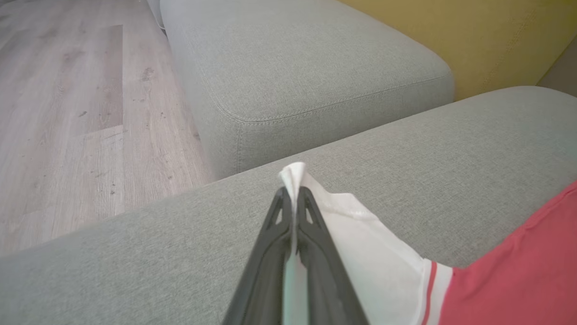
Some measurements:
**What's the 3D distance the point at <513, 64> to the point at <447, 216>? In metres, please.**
0.550 metres

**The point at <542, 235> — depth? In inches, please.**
6.9 inches

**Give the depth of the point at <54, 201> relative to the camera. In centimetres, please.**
64.1 centimetres

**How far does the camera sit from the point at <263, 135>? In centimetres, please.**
37.4 centimetres

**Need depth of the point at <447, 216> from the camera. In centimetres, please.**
19.7 centimetres

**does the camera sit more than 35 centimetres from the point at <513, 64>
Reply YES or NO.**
YES

